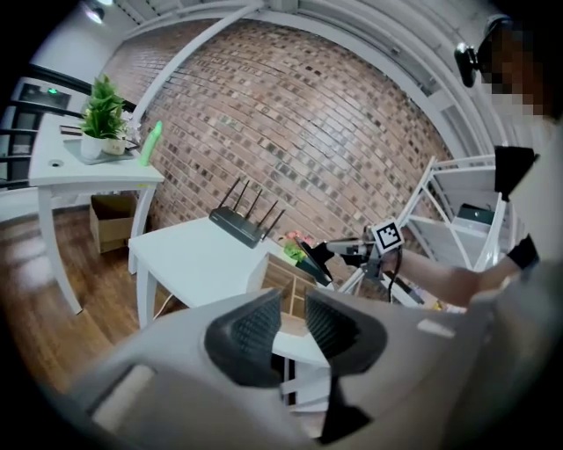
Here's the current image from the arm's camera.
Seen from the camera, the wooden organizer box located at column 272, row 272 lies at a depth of 13.7 in.
